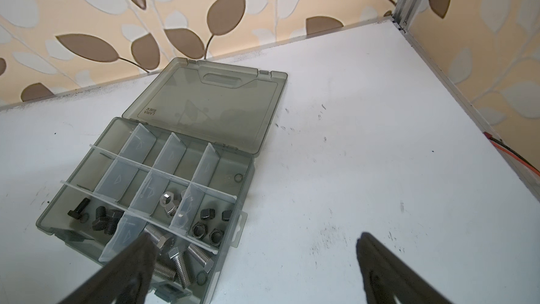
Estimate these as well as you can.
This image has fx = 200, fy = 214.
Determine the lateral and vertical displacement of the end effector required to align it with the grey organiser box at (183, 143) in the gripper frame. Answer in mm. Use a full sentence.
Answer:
To center the grey organiser box at (183, 143) on the tool axis, the gripper moves 133 mm left and 110 mm down.
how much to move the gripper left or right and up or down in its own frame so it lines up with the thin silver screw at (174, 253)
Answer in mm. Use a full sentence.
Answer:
The sideways and vertical offset from the gripper's axis to the thin silver screw at (174, 253) is 111 mm left and 188 mm down.
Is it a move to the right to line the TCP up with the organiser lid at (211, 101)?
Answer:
No
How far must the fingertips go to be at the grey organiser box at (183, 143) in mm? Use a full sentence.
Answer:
Measured from the fingertips, the grey organiser box at (183, 143) is 320 mm away.
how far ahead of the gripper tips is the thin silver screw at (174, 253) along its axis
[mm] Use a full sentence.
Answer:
In the gripper's forward direction, the gap from the tips to the thin silver screw at (174, 253) measures 120 mm.
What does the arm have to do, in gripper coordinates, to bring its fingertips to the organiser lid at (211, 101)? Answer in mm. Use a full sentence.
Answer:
The hand-frame displacement from the fingertips to the organiser lid at (211, 101) is 92 mm left, 65 mm down and 358 mm forward.
